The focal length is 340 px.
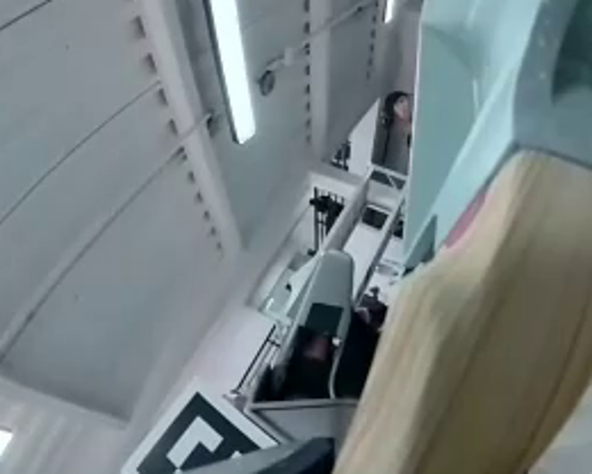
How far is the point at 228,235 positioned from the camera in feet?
11.120

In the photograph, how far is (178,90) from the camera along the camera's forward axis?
215.8 cm

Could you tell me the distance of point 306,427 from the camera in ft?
0.488

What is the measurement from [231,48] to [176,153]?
889mm

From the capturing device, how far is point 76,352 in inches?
87.46

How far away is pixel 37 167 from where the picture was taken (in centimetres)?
163.9

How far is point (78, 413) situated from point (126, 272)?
3.564ft

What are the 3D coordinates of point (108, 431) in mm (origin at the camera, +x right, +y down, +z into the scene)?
(-1707, 1657, 2595)

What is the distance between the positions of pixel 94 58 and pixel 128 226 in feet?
3.756

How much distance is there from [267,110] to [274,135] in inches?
14.30

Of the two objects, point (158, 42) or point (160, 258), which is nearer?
point (158, 42)

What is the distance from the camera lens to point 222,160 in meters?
3.124

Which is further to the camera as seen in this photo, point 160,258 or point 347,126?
point 347,126

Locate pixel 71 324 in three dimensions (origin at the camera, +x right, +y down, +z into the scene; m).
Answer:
(-1.557, 0.564, 2.140)

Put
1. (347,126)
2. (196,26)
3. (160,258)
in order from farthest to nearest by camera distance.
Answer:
1. (347,126)
2. (160,258)
3. (196,26)

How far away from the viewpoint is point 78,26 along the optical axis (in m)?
1.533

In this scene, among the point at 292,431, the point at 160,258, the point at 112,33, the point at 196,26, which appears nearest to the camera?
the point at 292,431

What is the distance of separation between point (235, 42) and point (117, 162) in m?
1.072

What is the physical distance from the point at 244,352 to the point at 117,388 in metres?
3.906

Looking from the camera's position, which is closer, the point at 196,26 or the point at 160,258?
the point at 196,26

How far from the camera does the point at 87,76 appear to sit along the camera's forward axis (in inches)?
67.24

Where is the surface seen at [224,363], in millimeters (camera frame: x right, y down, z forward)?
(-1420, 2398, 6303)

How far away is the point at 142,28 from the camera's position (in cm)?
187.7
